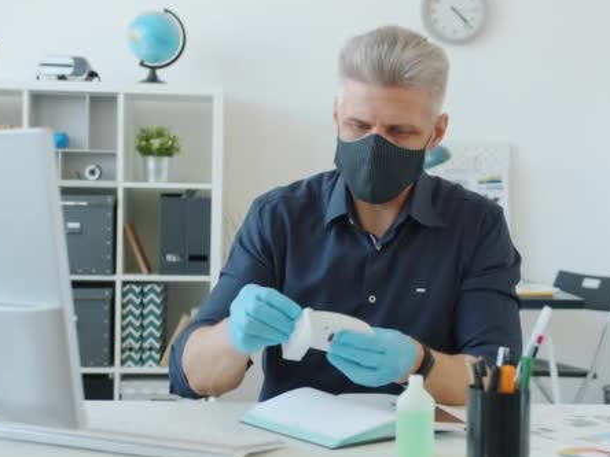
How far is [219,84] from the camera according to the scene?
400 cm

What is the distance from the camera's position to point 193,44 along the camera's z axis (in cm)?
398

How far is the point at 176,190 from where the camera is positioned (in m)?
3.87

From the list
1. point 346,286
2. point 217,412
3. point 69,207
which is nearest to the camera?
point 217,412

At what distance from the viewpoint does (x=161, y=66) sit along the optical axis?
3778 mm

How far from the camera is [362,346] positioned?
1443mm

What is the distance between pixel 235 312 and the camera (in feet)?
4.85

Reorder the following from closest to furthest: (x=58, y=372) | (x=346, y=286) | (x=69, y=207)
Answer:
(x=58, y=372) → (x=346, y=286) → (x=69, y=207)

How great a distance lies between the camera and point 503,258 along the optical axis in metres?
1.85

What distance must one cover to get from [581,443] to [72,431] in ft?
2.31

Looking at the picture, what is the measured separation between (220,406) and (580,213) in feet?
9.42

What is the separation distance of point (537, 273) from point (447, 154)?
0.68 m

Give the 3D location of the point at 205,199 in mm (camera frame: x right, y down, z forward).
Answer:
(-373, -108, 3678)

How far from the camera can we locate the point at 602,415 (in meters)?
1.57

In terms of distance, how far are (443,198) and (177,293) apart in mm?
2264

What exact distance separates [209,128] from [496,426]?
3.03m

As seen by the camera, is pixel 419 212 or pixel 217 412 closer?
pixel 217 412

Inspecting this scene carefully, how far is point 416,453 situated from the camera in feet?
3.79

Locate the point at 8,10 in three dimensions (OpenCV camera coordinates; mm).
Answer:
(-1186, -876, 3956)

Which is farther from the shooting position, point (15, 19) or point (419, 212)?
point (15, 19)

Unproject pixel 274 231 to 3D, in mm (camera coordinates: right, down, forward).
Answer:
(-59, 5, 1858)

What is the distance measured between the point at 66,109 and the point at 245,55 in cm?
75
